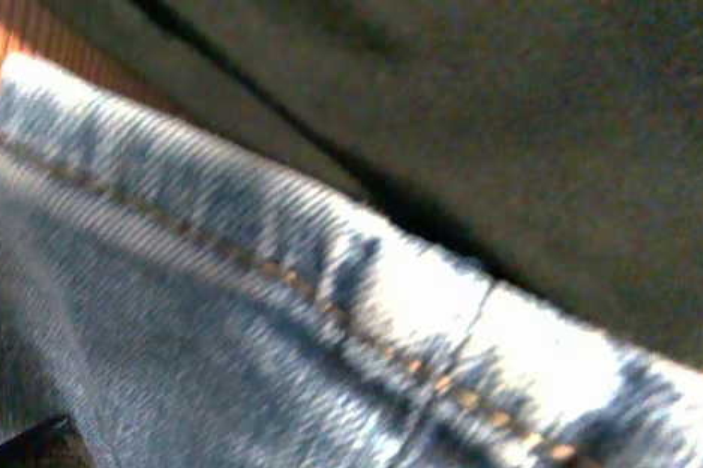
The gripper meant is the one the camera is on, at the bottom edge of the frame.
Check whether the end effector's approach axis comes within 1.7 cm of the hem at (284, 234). no
